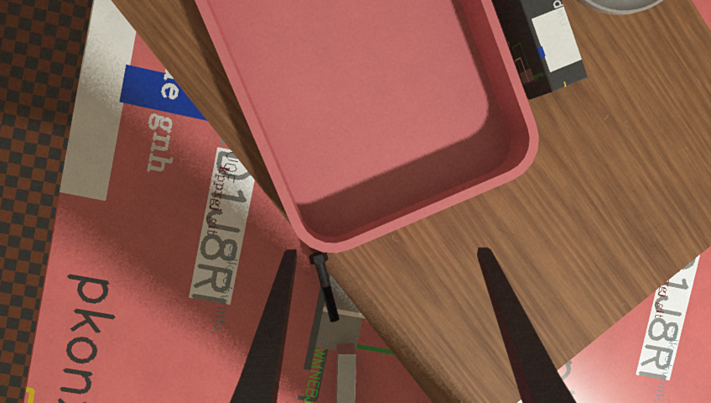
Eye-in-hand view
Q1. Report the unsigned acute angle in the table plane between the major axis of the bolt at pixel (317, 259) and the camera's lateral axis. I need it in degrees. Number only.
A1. 76

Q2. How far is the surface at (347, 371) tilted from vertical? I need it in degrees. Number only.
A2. 90

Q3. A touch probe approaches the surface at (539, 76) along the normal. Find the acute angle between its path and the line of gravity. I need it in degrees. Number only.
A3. 90

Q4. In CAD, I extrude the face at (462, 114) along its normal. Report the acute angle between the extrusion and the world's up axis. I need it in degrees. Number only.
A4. 0

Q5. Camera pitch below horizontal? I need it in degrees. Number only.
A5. 84

